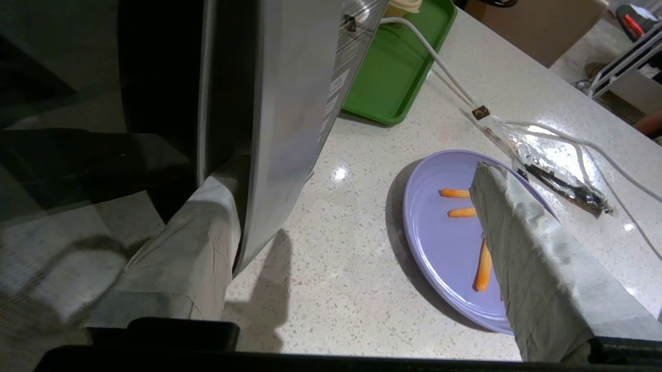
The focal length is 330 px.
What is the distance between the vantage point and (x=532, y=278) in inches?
3.49

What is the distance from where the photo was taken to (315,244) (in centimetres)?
28.3

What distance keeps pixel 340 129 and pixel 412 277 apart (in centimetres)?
16.9

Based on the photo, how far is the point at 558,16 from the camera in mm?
1604

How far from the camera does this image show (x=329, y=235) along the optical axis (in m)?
0.292

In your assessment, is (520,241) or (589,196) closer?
(520,241)

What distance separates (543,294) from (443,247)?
0.252m

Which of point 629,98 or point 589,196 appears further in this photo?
point 629,98

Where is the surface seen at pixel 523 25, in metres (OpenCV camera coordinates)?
(0.966, -0.821, 1.680)

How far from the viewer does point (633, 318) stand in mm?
72

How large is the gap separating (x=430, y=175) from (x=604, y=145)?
0.394 metres

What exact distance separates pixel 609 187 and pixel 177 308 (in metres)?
0.612

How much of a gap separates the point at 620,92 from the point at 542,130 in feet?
7.558

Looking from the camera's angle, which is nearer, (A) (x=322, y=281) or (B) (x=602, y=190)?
(A) (x=322, y=281)

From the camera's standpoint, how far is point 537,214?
0.322 ft

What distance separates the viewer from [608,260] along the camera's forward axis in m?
0.412

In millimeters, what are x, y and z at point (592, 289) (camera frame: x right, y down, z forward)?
(61, 24, 77)

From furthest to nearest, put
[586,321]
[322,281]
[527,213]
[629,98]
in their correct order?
[629,98] > [322,281] > [527,213] > [586,321]

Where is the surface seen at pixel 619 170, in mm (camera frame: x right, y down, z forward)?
(441, -26, 510)

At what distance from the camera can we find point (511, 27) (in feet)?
5.595

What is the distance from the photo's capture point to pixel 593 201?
44.4 cm

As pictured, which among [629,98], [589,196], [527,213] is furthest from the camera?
[629,98]

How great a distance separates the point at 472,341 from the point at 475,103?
32.1 cm
